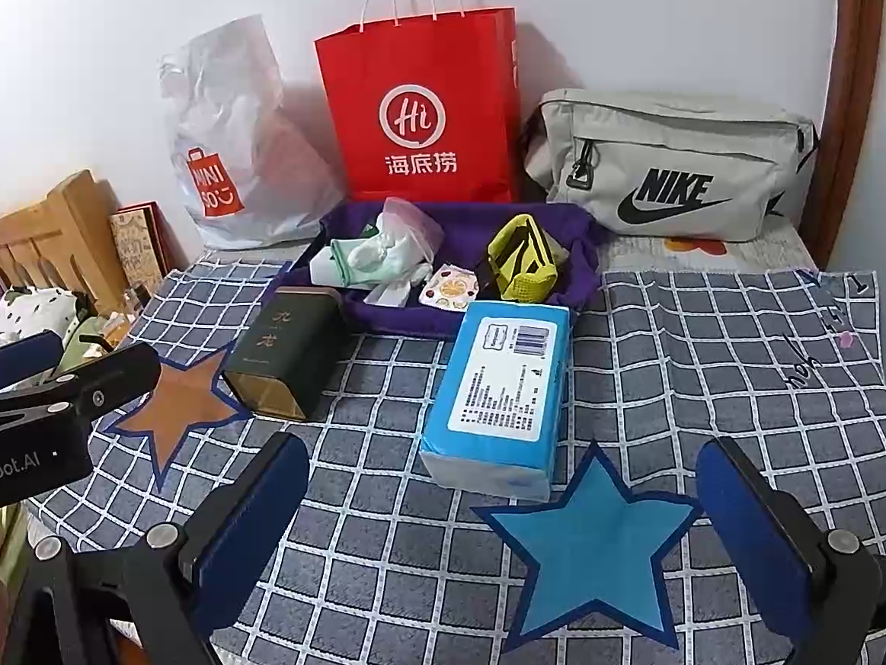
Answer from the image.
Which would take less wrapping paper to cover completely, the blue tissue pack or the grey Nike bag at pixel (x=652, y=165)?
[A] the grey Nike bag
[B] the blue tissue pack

B

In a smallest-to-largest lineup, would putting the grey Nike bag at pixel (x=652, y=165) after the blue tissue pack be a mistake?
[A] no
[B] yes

A

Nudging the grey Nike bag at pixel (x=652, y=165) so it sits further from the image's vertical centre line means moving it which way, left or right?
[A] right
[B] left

A

